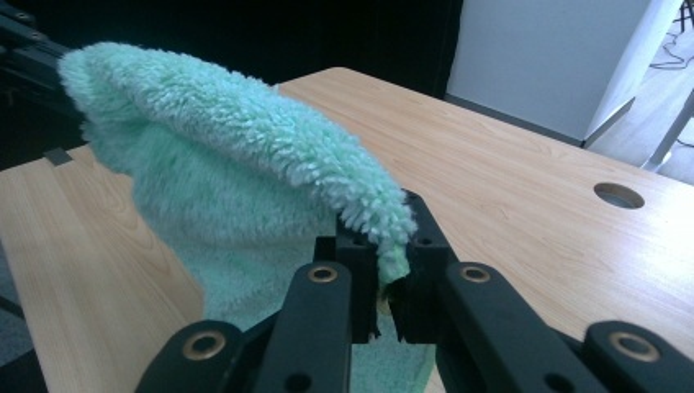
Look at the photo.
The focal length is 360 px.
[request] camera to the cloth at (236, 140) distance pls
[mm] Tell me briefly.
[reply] I'd say 101mm.
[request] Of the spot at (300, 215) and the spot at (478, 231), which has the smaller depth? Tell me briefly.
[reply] The spot at (300, 215) is closer to the camera.
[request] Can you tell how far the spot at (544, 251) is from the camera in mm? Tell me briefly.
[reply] I'd estimate 336mm.
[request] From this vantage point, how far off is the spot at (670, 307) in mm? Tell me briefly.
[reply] It's about 288mm away.
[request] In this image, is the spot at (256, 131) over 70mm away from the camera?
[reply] yep
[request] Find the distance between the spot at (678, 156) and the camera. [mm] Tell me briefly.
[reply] Estimated at 1578mm.
